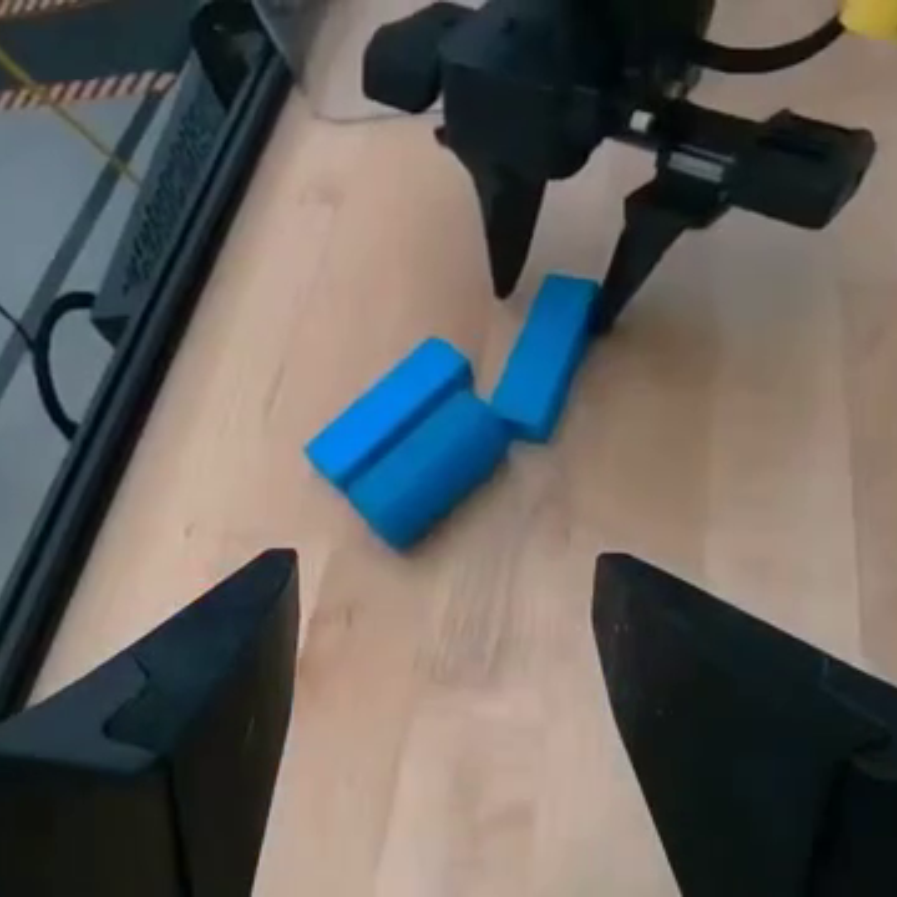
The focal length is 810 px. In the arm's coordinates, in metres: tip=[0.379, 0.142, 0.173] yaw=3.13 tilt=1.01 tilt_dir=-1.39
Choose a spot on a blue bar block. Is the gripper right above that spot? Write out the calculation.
Blue bar block: pixel (554, 340)
Spot straight below the gripper: (576, 843)
Gap right in the image ≈ 0.018 m (as if seen from straight overhead; perspective puts the point's pixel left of the landing spot)
Gap up in the image ≈ 0.183 m
Image right, in the arm's axes = (cos(yaw), sin(yaw)) = (cos(3.13), sin(3.13)) = (-1.000, 0.012)
Image up, in the arm's axes = (-sin(yaw), cos(yaw)) = (-0.012, -1.000)
Move = gap right · image right + gap up · image up = 0.018 · (-1.000, 0.012) + 0.183 · (-0.012, -1.000) = (-0.020, -0.183) m
Goal = tip + move = (0.379, 0.142) + (-0.020, -0.183) = (0.359, -0.041) m
Length of the move = √((-0.020)² + (-0.183)²) = 0.184 m
Lined up (within 0.02 m)? 0.184 ≥ 0.02, so no
